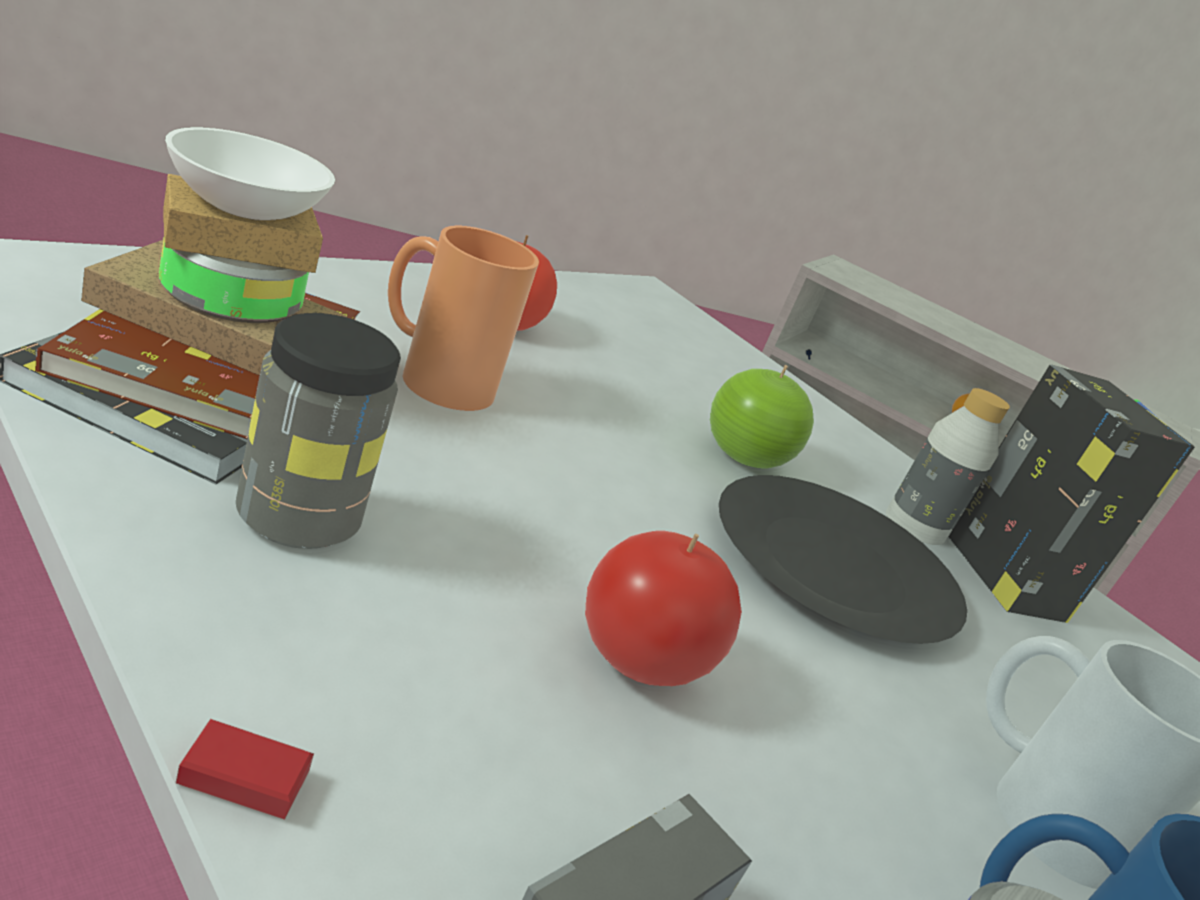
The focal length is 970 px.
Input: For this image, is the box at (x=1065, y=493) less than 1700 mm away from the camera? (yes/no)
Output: yes
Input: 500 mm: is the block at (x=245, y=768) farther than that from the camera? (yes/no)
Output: no
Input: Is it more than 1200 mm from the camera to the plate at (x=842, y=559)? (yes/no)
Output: no
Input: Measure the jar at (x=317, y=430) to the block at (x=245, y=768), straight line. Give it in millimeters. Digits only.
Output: 164
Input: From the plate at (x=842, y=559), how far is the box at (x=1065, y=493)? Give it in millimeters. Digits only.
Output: 163
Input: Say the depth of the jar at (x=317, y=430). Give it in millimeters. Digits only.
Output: 469
